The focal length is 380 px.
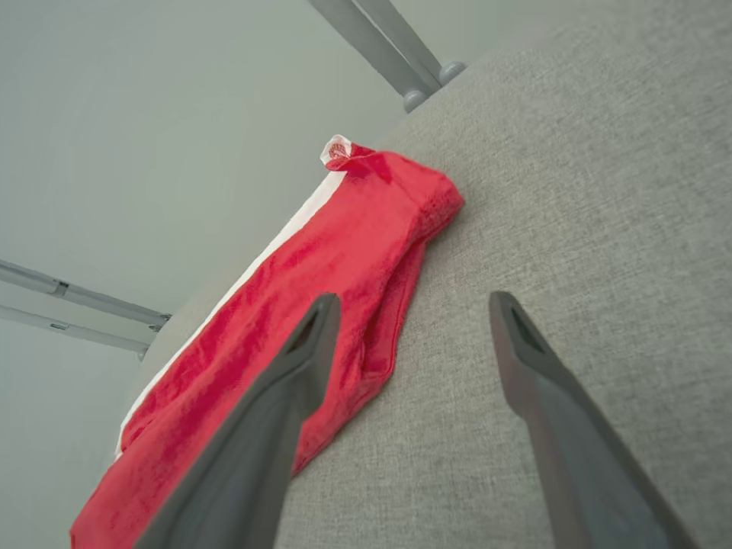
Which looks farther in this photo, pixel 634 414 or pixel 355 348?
pixel 355 348

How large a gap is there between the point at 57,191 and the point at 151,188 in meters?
0.20

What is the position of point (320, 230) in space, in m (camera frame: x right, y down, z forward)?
(-0.030, -0.029, 0.253)

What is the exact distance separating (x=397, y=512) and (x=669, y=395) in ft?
0.34

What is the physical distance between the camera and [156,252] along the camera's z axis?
938mm

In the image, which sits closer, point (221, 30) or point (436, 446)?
point (436, 446)

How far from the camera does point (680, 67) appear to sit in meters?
0.13

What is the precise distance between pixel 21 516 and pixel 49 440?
16.7 cm

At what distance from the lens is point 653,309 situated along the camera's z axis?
10.3 cm

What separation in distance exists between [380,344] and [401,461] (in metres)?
0.05

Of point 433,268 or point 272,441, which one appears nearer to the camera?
point 272,441

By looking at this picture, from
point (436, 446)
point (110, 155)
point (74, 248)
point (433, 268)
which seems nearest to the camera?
point (436, 446)

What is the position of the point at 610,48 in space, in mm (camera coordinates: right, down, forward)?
(110, -102, 156)

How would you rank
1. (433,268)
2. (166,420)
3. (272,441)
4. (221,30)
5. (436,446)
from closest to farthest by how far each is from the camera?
1. (272,441)
2. (436,446)
3. (433,268)
4. (166,420)
5. (221,30)

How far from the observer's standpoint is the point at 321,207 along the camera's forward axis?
10.97 inches

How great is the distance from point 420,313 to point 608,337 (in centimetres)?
8.1

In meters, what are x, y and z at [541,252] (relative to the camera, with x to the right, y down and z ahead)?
(0.068, -0.009, 0.139)

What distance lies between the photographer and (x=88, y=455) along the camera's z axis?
97.3 cm

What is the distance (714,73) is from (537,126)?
6.7cm

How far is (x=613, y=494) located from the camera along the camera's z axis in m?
0.05

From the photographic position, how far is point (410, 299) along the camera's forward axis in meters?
0.18

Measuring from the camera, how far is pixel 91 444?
98.4 cm

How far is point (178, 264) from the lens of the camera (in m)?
0.98
